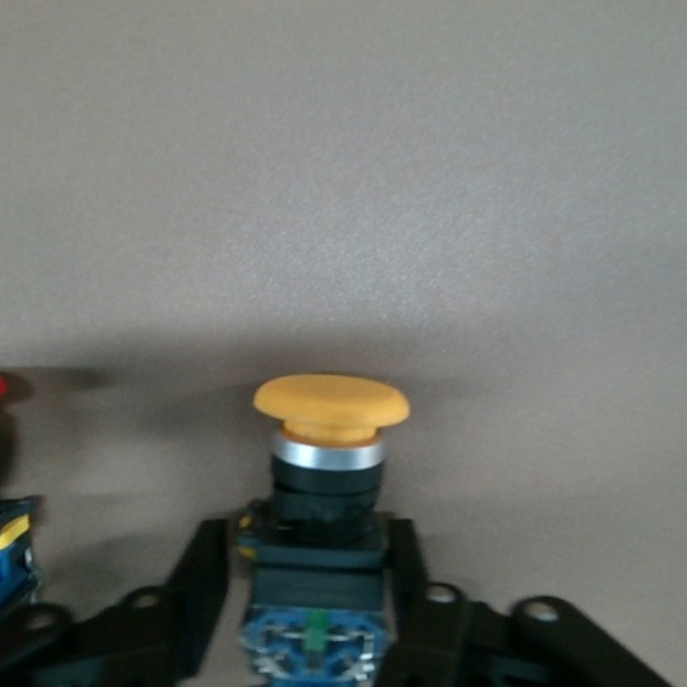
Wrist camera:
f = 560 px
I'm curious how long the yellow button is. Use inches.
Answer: around 1.5 inches
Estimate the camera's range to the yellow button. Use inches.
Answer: around 5.5 inches
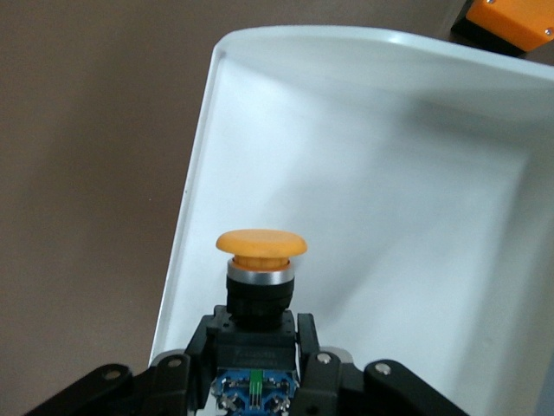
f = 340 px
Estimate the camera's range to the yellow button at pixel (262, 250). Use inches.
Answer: around 5.4 inches
